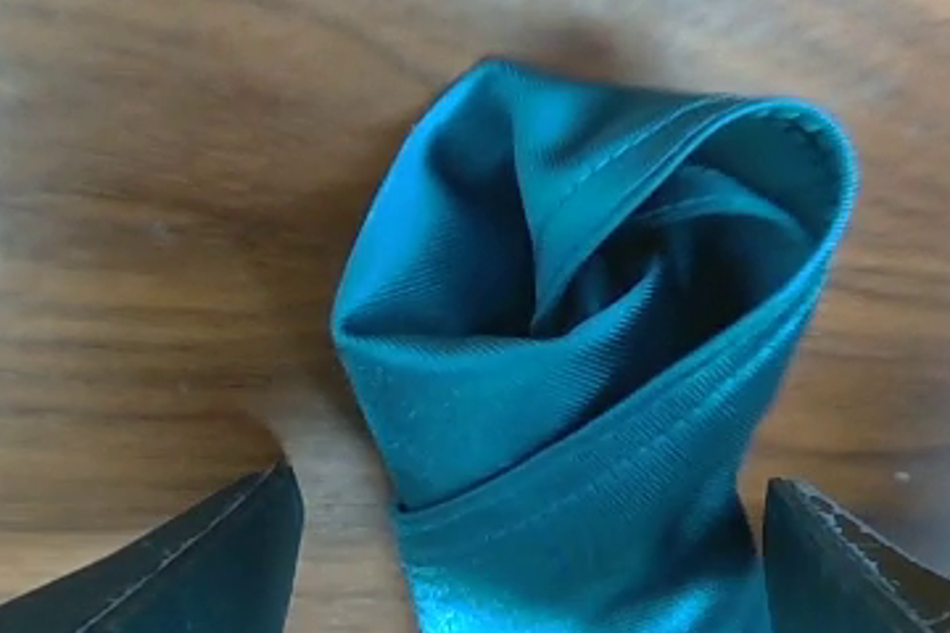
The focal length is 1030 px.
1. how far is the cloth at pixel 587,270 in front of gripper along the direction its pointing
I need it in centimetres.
Roughly 1.1 centimetres ahead of the tips.
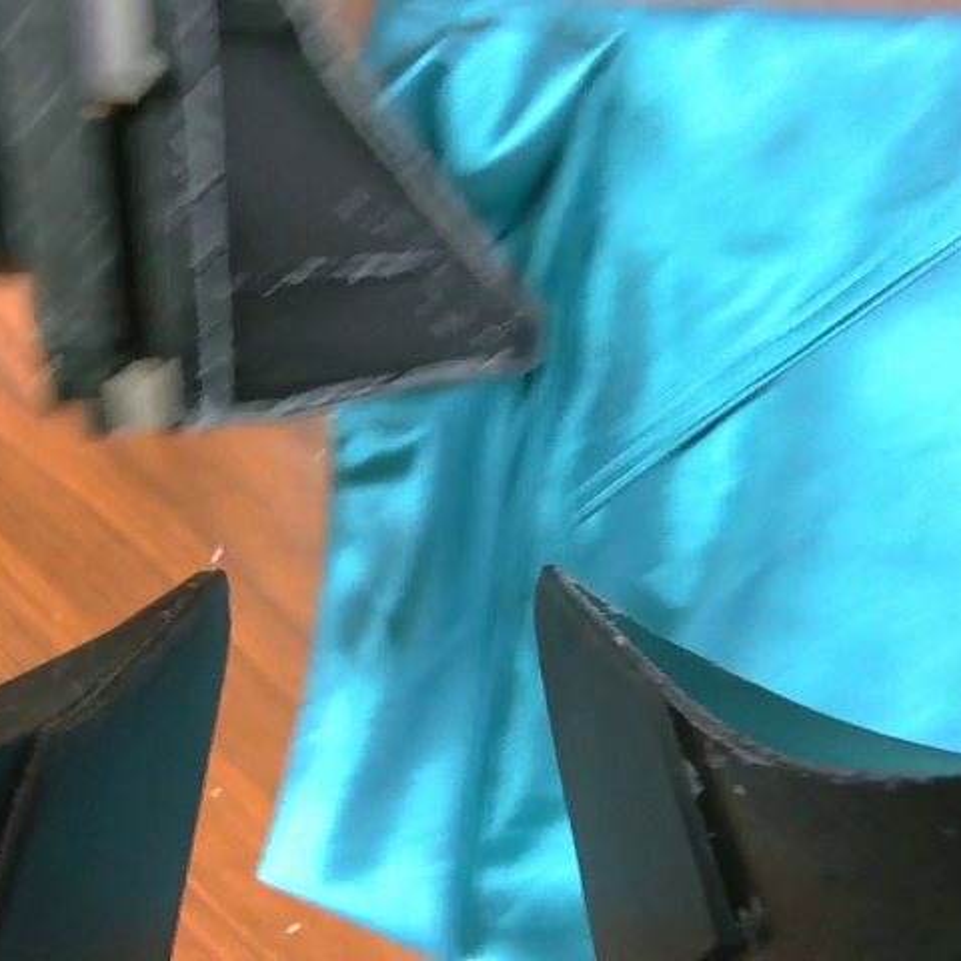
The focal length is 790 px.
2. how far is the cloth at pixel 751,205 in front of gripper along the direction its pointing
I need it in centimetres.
Roughly 6.9 centimetres ahead of the tips.
